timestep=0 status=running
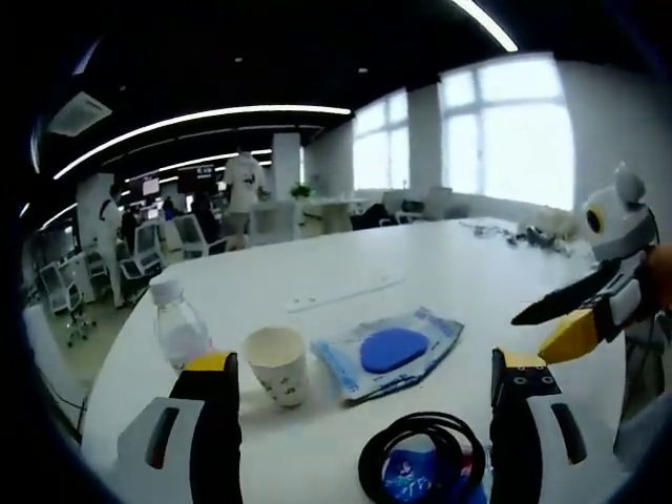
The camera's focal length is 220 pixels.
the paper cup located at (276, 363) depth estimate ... 0.6ft
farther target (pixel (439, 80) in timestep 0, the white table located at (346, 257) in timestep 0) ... pixel (439, 80) in timestep 0
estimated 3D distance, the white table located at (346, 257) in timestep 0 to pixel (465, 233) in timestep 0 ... 2.3ft
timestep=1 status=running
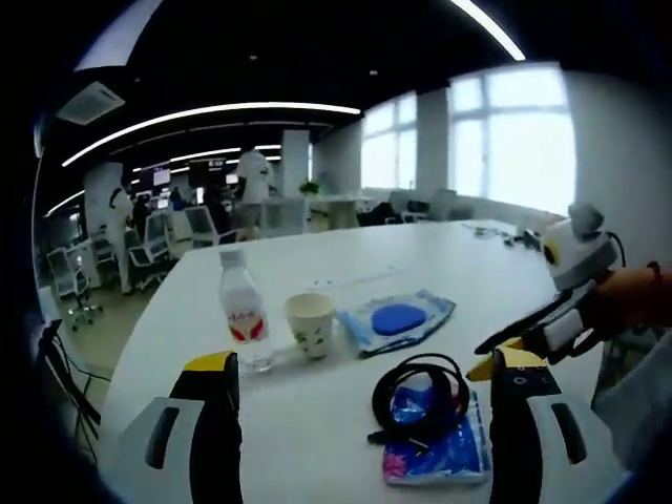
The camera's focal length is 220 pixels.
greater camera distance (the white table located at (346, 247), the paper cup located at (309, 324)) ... the white table
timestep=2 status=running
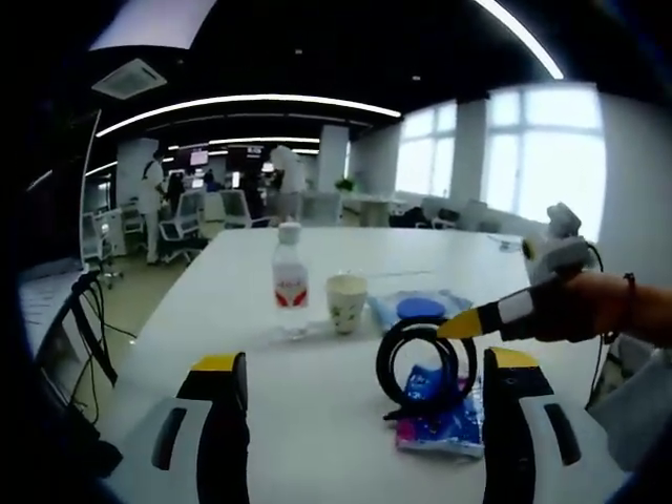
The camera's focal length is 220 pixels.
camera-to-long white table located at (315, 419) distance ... 0.6ft
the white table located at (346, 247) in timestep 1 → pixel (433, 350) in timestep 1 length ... 1.9ft
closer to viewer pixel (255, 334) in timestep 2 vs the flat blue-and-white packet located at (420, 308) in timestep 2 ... pixel (255, 334) in timestep 2
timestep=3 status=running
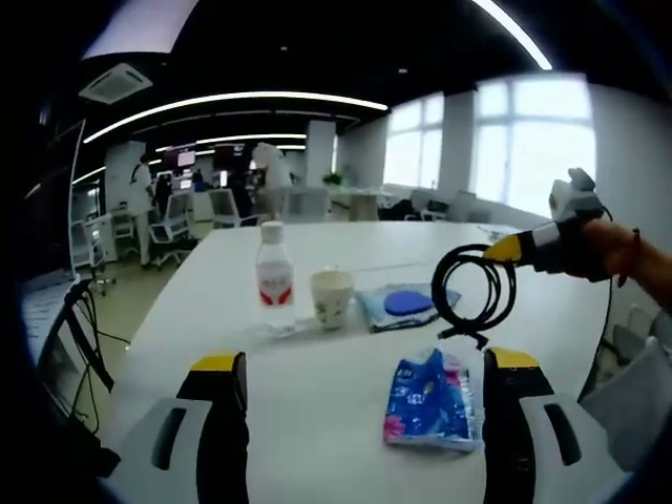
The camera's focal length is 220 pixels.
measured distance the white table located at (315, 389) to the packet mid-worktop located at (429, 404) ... 0.5ft
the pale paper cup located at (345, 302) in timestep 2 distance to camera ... 1.1ft
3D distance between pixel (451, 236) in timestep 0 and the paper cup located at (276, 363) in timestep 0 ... 3.3ft
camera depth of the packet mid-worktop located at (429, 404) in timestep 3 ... 0.7ft
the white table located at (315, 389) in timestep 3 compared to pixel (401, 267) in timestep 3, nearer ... the white table located at (315, 389) in timestep 3
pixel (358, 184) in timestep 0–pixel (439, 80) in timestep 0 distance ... 8.7ft
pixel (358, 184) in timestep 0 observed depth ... 14.5ft
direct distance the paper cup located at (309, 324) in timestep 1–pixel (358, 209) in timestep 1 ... 9.9ft
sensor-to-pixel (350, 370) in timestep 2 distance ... 0.9ft
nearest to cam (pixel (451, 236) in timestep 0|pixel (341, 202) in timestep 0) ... pixel (451, 236) in timestep 0
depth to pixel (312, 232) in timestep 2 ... 3.3ft
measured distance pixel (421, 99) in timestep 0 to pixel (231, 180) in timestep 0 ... 9.2ft
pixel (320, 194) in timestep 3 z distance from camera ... 7.2ft
